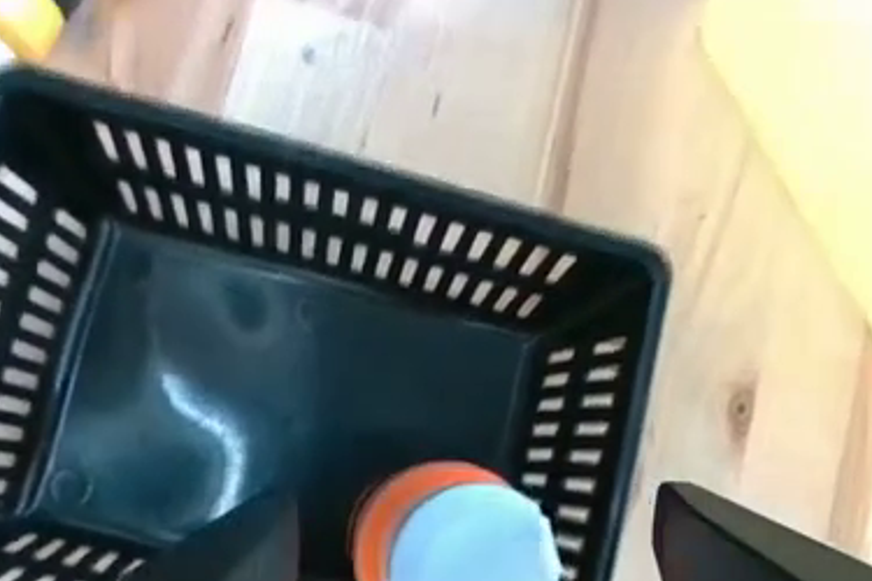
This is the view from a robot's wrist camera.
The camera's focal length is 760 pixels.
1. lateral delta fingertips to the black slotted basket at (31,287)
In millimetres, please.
Close to 106 millimetres left.
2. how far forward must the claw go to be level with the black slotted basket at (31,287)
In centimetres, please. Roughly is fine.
Around 9 centimetres to go.
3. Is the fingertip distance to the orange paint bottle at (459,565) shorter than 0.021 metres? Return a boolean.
true
